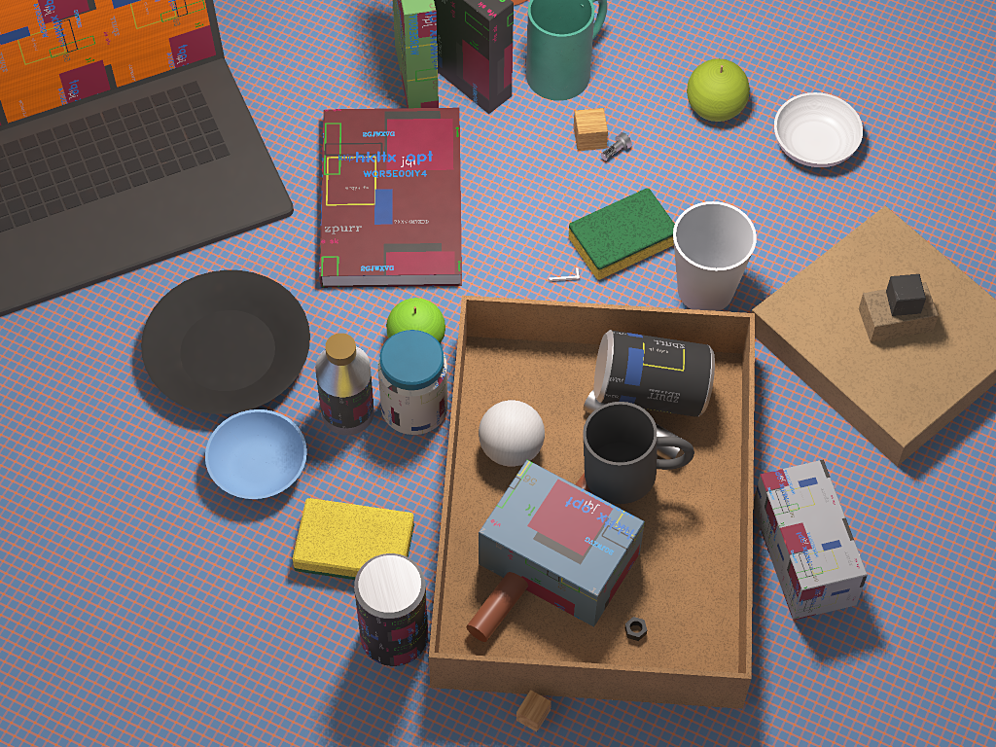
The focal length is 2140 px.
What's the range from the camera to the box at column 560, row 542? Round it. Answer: 205 cm
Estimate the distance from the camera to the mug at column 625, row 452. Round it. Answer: 215 cm
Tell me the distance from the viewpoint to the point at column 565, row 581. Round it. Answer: 204 cm
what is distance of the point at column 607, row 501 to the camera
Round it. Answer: 212 cm
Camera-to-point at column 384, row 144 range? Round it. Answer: 235 cm
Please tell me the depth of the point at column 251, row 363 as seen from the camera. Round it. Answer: 223 cm
